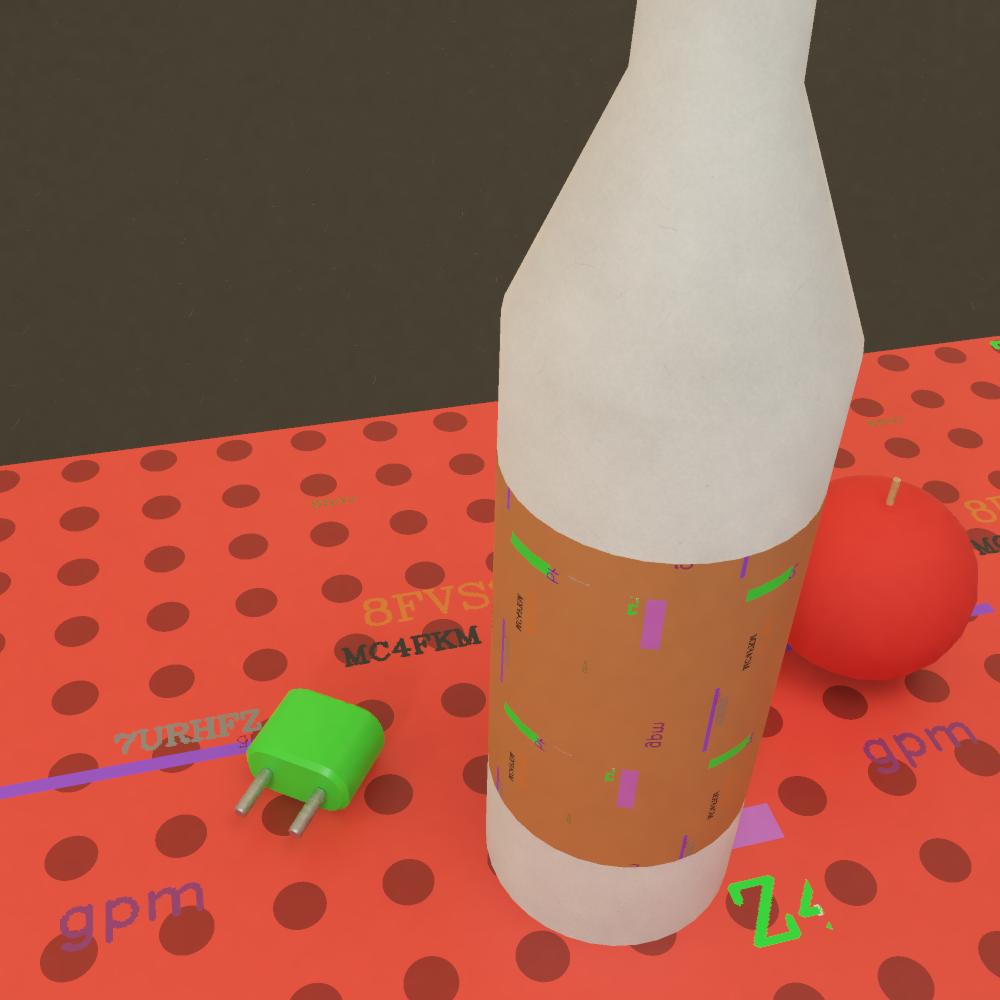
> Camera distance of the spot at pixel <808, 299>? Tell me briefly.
The spot at pixel <808, 299> appears at a camera distance of 21.4cm.
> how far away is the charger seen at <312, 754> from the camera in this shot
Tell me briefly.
The z-distance from the camera to the charger seen at <312, 754> is 35.5cm.
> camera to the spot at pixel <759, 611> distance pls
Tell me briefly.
The distance between the lens and the spot at pixel <759, 611> is 25.4cm.
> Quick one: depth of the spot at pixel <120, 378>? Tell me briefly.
The estimated depth of the spot at pixel <120, 378> from the camera is 217.3cm.
